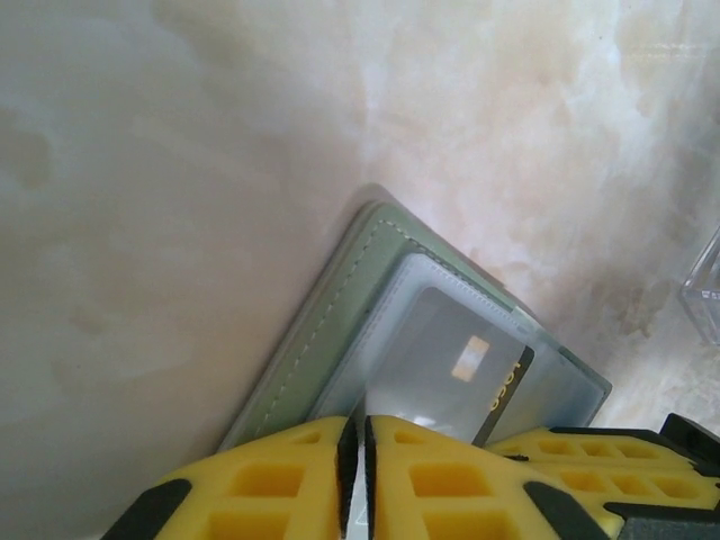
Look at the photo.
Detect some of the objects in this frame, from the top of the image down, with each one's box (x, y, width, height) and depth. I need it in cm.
green leather card wallet: [220, 202, 391, 248]; 15.5 cm
clear plastic container: [681, 228, 39, 117]; 22.0 cm

